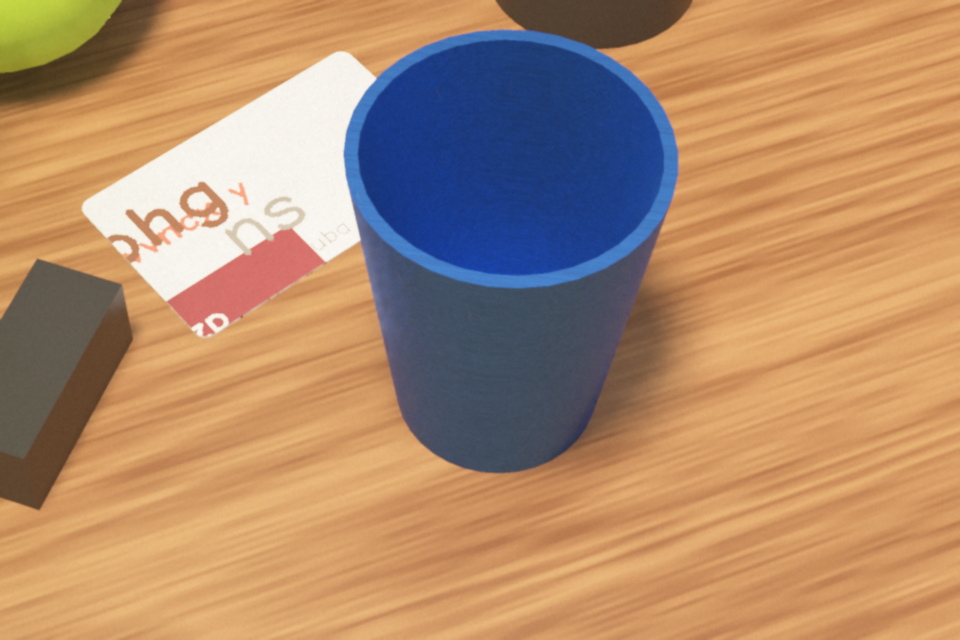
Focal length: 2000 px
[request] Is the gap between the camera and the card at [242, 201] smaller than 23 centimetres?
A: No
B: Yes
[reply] A
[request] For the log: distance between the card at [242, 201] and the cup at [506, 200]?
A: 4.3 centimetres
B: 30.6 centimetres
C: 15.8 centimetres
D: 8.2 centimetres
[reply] D
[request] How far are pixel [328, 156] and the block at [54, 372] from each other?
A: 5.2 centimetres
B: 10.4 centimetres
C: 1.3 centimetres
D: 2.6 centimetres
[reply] B
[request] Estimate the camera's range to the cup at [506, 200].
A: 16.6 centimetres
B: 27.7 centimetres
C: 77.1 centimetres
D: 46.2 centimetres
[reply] D
